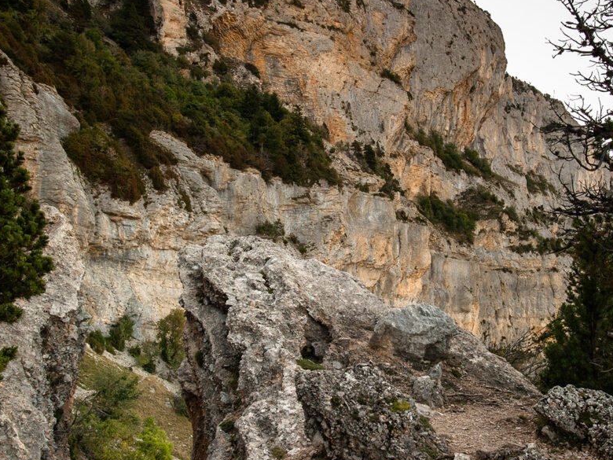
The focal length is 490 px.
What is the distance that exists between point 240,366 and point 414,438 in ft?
17.4

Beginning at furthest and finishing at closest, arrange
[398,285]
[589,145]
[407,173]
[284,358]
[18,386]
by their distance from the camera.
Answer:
[407,173] > [398,285] > [284,358] > [18,386] > [589,145]

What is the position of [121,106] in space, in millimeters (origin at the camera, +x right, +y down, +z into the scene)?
(-11395, -7635, 32463)

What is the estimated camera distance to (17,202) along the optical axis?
25.4ft

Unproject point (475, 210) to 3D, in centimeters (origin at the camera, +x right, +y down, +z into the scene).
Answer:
(2178, -247, 6136)

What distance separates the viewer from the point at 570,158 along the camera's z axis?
25.7 ft

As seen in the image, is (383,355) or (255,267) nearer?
(383,355)

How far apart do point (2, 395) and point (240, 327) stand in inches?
186

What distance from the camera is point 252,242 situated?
15.2m

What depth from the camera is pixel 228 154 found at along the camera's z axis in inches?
1434

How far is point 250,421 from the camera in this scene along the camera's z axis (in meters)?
9.18

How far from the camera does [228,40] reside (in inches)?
2145

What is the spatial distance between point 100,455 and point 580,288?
17251 mm

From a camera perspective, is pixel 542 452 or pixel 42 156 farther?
pixel 42 156

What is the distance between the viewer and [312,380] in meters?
8.55

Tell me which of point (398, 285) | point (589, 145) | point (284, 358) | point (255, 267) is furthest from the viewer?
point (398, 285)

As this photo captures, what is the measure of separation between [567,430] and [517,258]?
5910 centimetres

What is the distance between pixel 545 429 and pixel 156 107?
1328 inches

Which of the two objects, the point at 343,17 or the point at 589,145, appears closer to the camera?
the point at 589,145

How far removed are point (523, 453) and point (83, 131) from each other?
27.0 m

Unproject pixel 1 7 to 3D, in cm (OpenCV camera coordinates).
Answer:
(-1804, -1319, 3203)

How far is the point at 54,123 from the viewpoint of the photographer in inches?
991

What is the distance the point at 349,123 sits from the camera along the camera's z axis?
55722 millimetres
